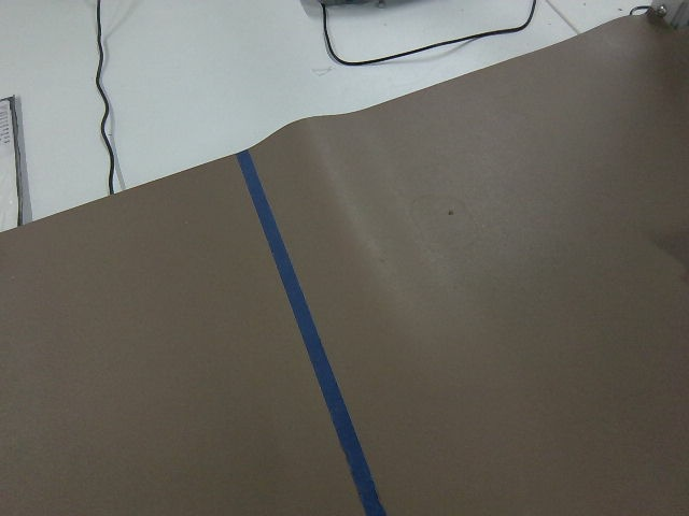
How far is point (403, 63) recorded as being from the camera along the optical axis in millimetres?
577

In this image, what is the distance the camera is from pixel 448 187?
0.36 metres

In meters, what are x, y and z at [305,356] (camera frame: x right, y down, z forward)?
(-0.024, 0.059, 0.308)

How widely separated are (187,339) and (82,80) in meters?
0.45

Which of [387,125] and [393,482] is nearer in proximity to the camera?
[393,482]

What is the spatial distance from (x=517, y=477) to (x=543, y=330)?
0.286 ft

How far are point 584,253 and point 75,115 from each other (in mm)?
551

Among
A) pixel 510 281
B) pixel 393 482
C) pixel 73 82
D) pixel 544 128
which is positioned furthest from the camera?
pixel 73 82

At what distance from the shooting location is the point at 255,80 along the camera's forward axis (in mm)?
581

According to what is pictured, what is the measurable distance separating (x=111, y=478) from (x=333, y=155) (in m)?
0.26

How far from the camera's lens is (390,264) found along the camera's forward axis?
0.33 m

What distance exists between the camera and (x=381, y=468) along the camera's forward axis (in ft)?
0.90

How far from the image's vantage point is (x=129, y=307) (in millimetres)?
333

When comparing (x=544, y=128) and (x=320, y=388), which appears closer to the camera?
(x=320, y=388)

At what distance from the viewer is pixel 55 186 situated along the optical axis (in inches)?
20.70

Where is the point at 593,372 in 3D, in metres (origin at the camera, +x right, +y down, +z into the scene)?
(0.144, 0.065, 0.290)

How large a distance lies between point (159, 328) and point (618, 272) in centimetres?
29.6

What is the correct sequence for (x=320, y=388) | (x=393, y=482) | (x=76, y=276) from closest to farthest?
(x=393, y=482), (x=320, y=388), (x=76, y=276)

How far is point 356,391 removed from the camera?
295mm

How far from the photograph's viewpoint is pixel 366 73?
573 mm

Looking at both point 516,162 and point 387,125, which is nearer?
point 516,162

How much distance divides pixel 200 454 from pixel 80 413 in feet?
0.27

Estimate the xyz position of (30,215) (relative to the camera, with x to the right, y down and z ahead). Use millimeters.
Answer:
(-321, -46, 509)
